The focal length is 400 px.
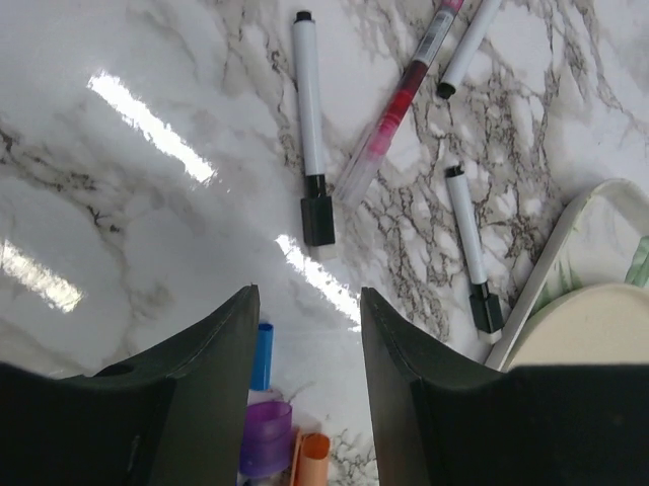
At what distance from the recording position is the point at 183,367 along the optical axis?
78 millimetres

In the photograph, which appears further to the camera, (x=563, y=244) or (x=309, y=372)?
(x=563, y=244)

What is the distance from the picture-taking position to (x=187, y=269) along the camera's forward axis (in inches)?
6.91

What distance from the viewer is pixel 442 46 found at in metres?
0.211

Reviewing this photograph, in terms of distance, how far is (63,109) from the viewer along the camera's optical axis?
149 millimetres

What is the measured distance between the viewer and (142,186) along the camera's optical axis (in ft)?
0.536

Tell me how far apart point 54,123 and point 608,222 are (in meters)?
0.336

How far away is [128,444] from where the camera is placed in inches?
2.26

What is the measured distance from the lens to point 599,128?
0.271 m

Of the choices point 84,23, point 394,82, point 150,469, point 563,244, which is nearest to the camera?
point 150,469

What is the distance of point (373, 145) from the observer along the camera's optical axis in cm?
19.5

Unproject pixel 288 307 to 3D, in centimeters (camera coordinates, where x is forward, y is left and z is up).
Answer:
(19.8, 1.9, -3.0)

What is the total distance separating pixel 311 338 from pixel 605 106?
0.837ft

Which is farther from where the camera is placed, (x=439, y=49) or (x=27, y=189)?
(x=439, y=49)

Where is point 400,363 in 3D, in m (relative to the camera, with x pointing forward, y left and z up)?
(0.079, -0.015, -0.023)

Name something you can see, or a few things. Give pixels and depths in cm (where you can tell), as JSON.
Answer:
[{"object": "orange cap", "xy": [312, 461], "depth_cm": 19.3}, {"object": "blue cap", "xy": [262, 355]}, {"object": "purple cap", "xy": [266, 437], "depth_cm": 18.7}]

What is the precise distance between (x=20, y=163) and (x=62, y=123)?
2.1 cm

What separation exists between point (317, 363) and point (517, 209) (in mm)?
158
